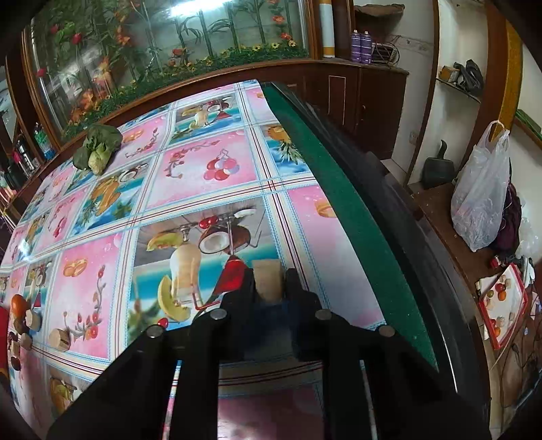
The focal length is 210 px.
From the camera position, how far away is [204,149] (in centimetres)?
25.7

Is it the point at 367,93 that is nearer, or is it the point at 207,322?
the point at 207,322

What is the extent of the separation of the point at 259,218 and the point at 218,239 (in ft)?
0.120

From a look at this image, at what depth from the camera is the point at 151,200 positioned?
0.665ft

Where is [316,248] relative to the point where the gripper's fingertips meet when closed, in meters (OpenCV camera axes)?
(0.033, -0.019, 0.015)

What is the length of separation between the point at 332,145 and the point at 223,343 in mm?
214

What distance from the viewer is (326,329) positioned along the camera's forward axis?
0.231 ft

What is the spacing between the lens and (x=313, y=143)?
234mm

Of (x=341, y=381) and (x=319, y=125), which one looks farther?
(x=319, y=125)

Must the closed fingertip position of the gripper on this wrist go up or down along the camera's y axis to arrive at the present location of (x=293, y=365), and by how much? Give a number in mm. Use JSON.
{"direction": "down", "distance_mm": 42}

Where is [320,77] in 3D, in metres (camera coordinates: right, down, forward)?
(0.304, -0.856, 0.977)

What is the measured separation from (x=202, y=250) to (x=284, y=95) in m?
0.344

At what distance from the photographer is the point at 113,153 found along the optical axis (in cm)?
31.7

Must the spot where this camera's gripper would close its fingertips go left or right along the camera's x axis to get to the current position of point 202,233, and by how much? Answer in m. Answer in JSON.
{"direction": "left", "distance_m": 0.055}

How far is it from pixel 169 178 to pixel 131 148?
196mm

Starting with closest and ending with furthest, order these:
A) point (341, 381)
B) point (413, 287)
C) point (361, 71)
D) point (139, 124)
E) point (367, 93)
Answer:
point (341, 381) → point (413, 287) → point (139, 124) → point (361, 71) → point (367, 93)

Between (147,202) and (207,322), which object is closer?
(207,322)

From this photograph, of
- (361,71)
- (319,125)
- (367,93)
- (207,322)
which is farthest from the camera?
(367,93)

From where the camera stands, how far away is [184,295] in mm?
131

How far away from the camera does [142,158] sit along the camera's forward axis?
278 millimetres

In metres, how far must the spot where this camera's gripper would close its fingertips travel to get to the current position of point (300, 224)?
0.052

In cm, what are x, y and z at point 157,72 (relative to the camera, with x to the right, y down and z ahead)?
(-63.3, -86.2, 82.8)

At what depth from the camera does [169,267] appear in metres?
0.147

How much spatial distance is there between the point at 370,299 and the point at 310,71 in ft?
4.097

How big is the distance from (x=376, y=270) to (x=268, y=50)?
1.257 metres

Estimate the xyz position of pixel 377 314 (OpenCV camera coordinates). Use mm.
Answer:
(67, 56, 107)

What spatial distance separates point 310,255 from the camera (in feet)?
0.462
